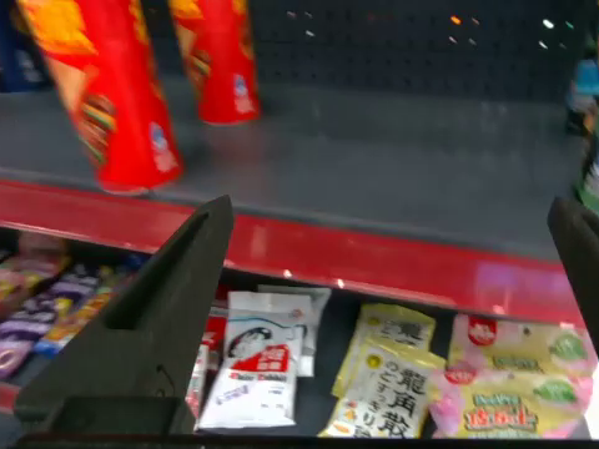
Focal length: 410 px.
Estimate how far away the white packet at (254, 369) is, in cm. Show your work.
Real span: about 21.0 cm
Opposite edges: (246, 426), (265, 293)
Span in the image = sqrt((265 - 246)^2 + (426 - 293)^2) = 134 px
Distance from the camera = focal length * real span / span in the image = 410 * 21.0 / 134 = 64.3 cm
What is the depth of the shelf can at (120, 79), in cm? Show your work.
Real span: about 6.2 cm
Opposite edges: (64, 102), (153, 67)
Span in the image = sqrt((153 - 64)^2 + (102 - 67)^2) = 96 px
Distance from the camera = focal length * real span / span in the image = 410 * 6.2 / 96 = 26.5 cm
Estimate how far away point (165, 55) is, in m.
0.60
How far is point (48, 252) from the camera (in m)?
0.88
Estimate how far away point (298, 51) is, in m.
0.54
